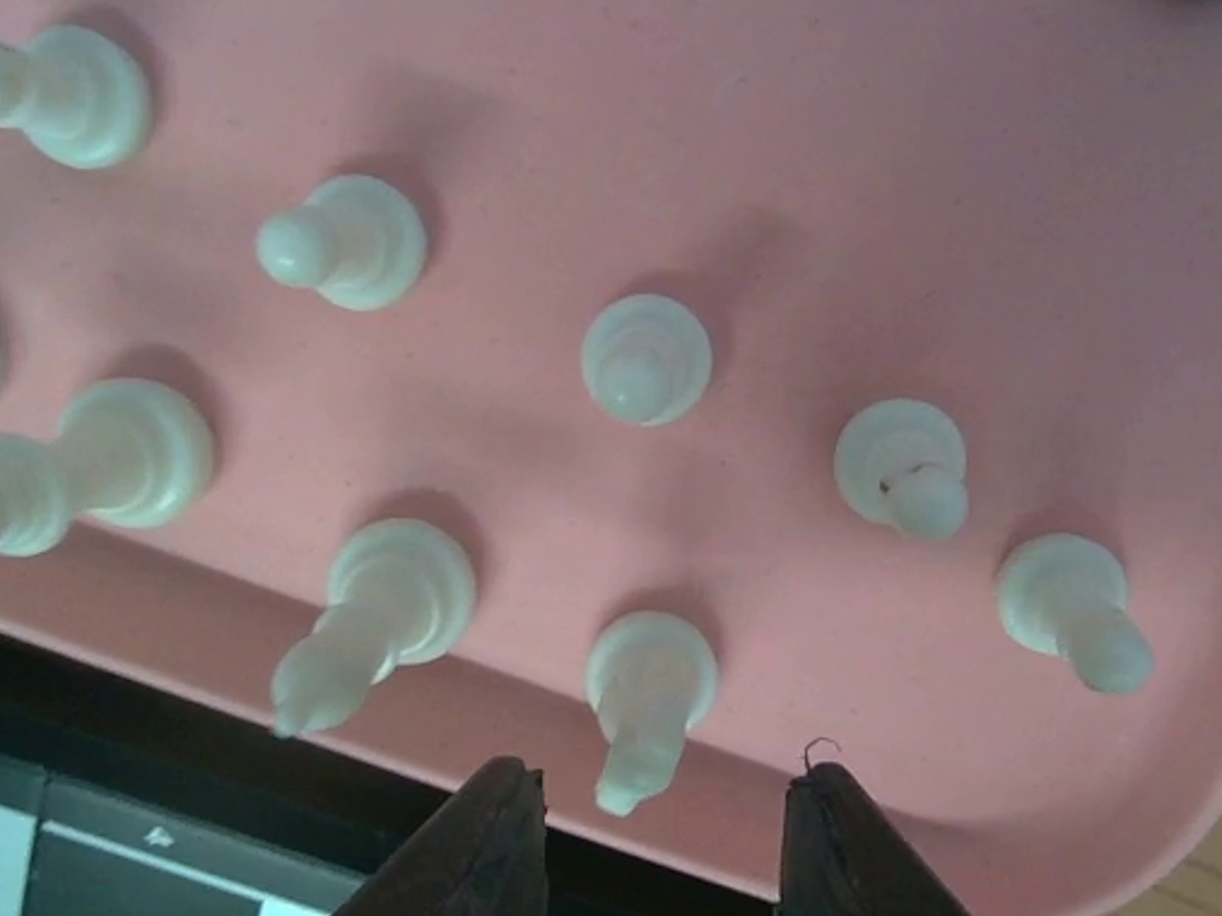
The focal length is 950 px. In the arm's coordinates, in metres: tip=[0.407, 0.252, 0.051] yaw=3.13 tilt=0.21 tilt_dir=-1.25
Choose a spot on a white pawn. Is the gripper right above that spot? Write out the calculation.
White pawn: at (68, 87)
Spot straight below the gripper: (677, 768)
Gap right in the image ≈ -0.071 m
Gap up in the image ≈ 0.073 m
Image right, in the arm's axes = (cos(yaw), sin(yaw)) = (cos(3.13), sin(3.13)) = (-1.000, 0.012)
Image up, in the arm's axes = (-sin(yaw), cos(yaw)) = (-0.012, -1.000)
Move = gap right × image right + gap up × image up = -0.071 × (-1.000, 0.012) + 0.073 × (-0.012, -1.000) = (0.070, -0.074) m
New position = tip + move = (0.407, 0.252) + (0.070, -0.074) = (0.477, 0.178) m
Length of the move = √(0.070² + (-0.074)²) = 0.102 m
Lined up (within 0.02 m)? 0.102 ≥ 0.02, so no
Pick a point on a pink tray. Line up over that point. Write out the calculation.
Pink tray: at (974, 172)
Spot straight below the gripper: (677, 768)
Gap right in the image ≈ 0.032 m
Gap up in the image ≈ 0.063 m
Image right, in the arm's axes = (cos(yaw), sin(yaw)) = (cos(3.13), sin(3.13)) = (-1.000, 0.012)
Image up, in the arm's axes = (-sin(yaw), cos(yaw)) = (-0.012, -1.000)
Move = gap right × image right + gap up × image up = 0.032 × (-1.000, 0.012) + 0.063 × (-0.012, -1.000) = (-0.033, -0.063) m
New position = tip + move = (0.407, 0.252) + (-0.033, -0.063) = (0.374, 0.189) m
Length of the move = √((-0.033)² + (-0.063)²) = 0.071 m
Lined up before moving (within 0.02 m)? 0.071 ≥ 0.02, so no
